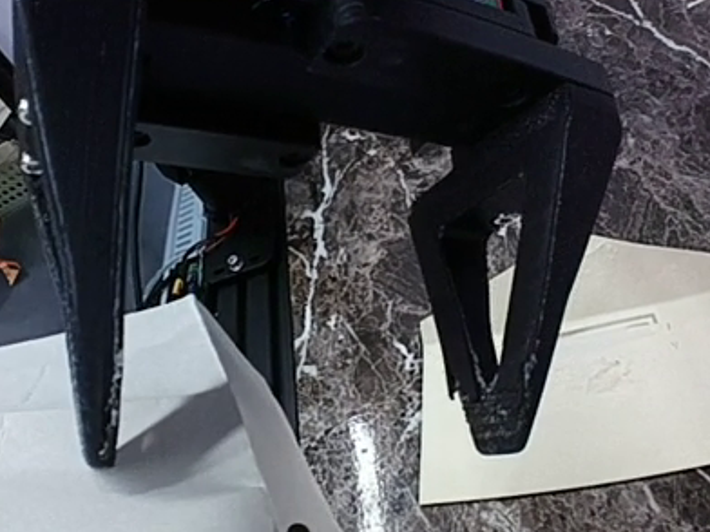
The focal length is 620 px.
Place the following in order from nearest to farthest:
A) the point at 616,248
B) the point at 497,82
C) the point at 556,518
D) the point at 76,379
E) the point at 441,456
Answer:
the point at 76,379 < the point at 497,82 < the point at 556,518 < the point at 441,456 < the point at 616,248

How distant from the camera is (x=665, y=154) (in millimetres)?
427

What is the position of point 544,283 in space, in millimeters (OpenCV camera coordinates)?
(39, 4, 123)

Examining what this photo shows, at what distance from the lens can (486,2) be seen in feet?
0.400

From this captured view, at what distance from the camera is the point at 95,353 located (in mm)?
87

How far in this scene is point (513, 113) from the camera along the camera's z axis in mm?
137

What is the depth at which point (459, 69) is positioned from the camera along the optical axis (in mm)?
121

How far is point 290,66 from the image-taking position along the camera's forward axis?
5.07 inches

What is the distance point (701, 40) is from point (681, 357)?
1.024ft

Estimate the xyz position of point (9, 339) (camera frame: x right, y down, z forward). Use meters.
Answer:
(-0.376, 0.085, 0.606)

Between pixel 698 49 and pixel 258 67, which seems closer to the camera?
pixel 258 67

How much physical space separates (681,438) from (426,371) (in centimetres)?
16.9

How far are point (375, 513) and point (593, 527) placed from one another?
0.426 feet

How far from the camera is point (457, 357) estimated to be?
0.146m

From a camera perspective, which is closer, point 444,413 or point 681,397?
point 681,397

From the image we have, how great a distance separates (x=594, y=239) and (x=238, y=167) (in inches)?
12.13

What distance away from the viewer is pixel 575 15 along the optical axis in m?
0.565

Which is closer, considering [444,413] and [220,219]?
[444,413]

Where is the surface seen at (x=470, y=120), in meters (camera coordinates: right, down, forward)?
(0.027, -0.034, 0.141)

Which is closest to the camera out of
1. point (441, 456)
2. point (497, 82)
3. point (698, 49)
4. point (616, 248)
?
point (497, 82)

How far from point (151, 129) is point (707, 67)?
496 mm

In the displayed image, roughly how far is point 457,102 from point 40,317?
60.0 centimetres

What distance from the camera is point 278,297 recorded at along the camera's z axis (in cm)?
49.7
